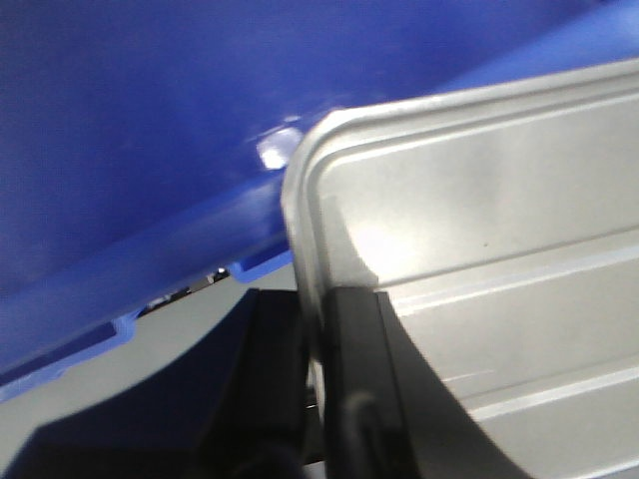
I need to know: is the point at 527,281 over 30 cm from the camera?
No

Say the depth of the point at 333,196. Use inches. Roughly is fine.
5 in

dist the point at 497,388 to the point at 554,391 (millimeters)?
20 mm

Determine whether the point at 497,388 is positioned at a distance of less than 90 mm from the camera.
No

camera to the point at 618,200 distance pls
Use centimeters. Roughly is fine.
13 cm

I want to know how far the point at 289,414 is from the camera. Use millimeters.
72 mm

